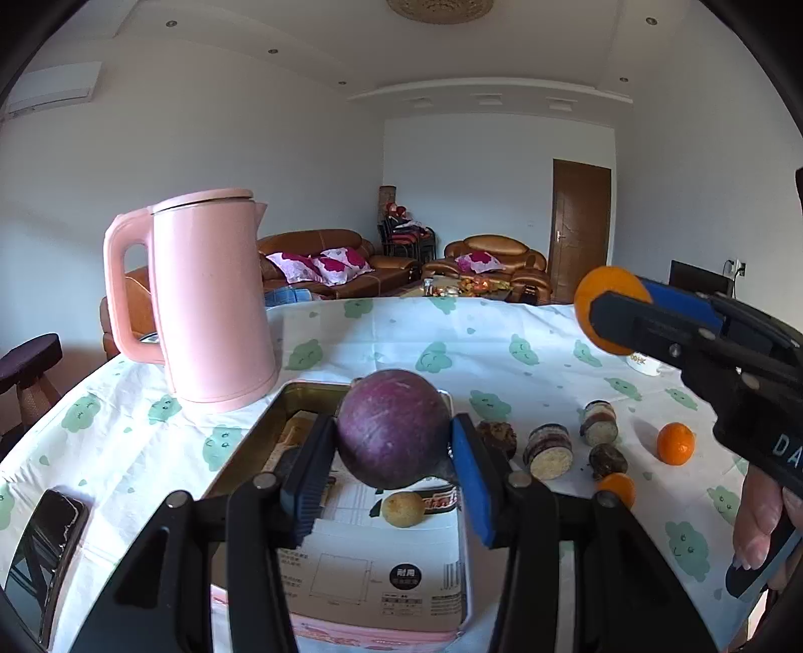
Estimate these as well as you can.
- If motion from the purple fruit at (394,418)'s position to the smooth round orange at (609,277)'s position continued one more equal step, would it end up to the right or left of the smooth round orange at (609,277)?
- right
- By the rule that equal-sized things look smaller with distance, which of two equal-sized objects at these positions would seem largest, the tall pink plastic kettle or the purple fruit at (394,418)?
- the purple fruit
- A helper must lay a rope straight from the camera to one object. Which requires the longest rope, the purple fruit at (394,418) or the tall pink plastic kettle?
- the tall pink plastic kettle
- To shift the view from the purple fruit at (394,418) toward the smooth round orange at (609,277), should the camera pan right or left?
- right
- Is the tall pink plastic kettle closest to the left or right edge of the photo?
- left
